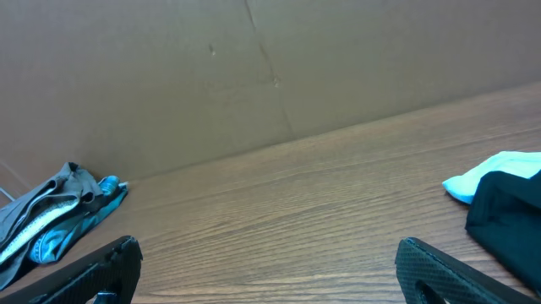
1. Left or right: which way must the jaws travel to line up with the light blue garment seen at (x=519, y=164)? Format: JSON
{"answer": "right"}
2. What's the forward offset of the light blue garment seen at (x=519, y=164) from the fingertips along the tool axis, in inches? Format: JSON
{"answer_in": 8.7}
